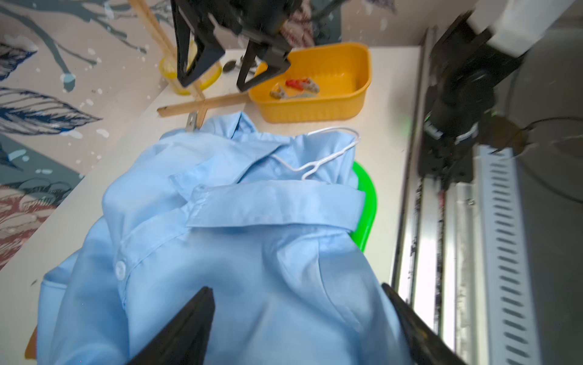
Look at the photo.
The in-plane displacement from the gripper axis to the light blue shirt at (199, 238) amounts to 74 mm to the left and 28 mm down.
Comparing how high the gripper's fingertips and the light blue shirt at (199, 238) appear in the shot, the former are lower.
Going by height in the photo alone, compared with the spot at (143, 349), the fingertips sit higher.
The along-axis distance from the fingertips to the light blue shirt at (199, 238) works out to 65 mm.
